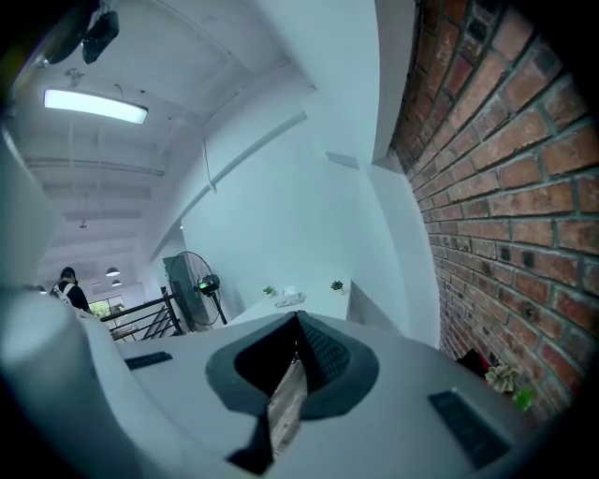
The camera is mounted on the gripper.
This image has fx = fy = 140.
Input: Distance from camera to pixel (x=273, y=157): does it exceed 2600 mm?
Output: no
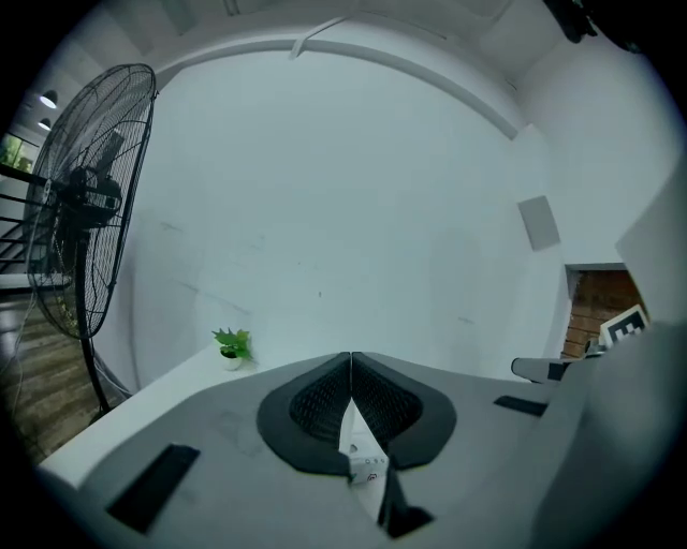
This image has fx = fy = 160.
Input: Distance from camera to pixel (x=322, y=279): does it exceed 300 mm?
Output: yes
